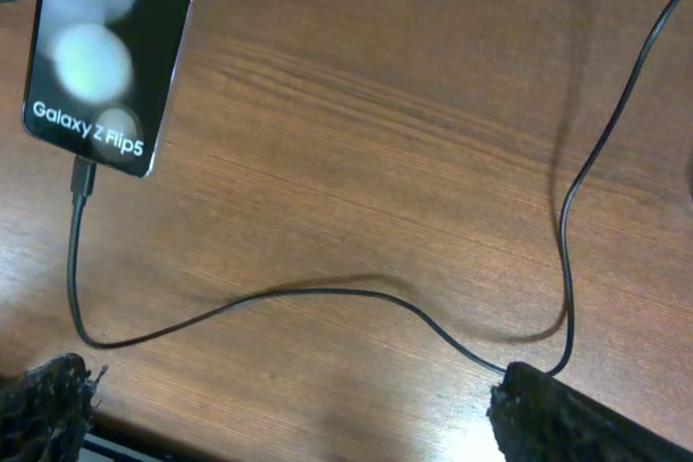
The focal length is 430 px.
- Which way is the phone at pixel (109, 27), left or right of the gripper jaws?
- left
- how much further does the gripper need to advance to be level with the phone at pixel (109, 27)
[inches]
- 5.2 inches
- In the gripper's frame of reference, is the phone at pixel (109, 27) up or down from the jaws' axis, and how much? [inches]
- up by 2.8 inches
